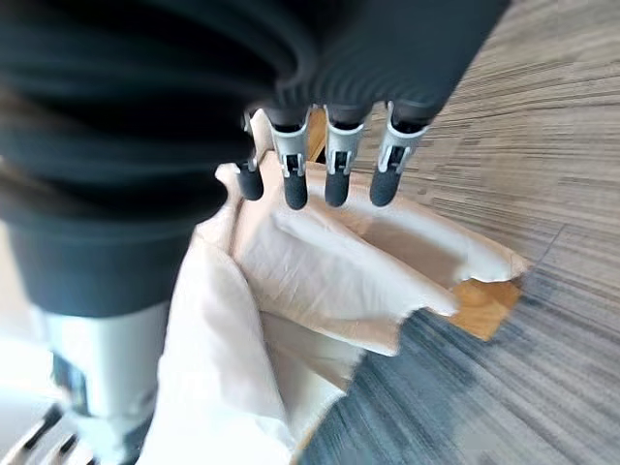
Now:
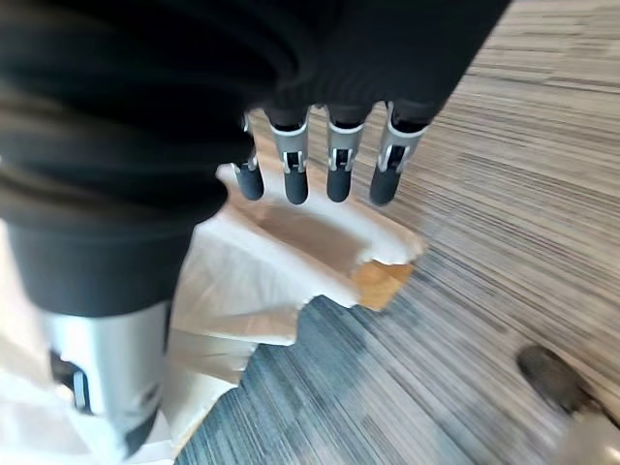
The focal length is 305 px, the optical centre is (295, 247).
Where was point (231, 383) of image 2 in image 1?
[341, 390]
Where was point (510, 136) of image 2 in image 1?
[610, 155]
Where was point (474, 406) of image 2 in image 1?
[613, 437]
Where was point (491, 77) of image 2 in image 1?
[580, 106]
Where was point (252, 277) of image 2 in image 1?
[355, 285]
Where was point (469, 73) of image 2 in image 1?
[555, 106]
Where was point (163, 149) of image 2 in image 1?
on the gripper
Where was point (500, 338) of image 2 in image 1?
out of view
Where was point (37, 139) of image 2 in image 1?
on the gripper
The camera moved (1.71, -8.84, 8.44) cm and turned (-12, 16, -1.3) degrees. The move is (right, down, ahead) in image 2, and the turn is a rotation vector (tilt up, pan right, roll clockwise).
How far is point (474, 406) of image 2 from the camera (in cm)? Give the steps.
Same point in image 1: (613, 437)
Lens distortion: too large to triangulate
Depth ≈ 52.6 cm
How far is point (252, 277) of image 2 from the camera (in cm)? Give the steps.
Same point in image 1: (355, 285)
Lens distortion: small
With the camera's turn undone = (355, 285) rotated by (12, -16, 1.3) degrees = (269, 221)
Parallax in y = 221 - 277 = -56 px
Pixels from centre = 221 - 247 = -26 px
Depth = (focal length · move down - pixels from centre · move ahead) / parallax = (305 · (-8.84) - (-26) · 8.44) / (-56) = (-2696.2 - (-219.44)) / (-56) = -2476.76 / (-56) = 44.2 cm
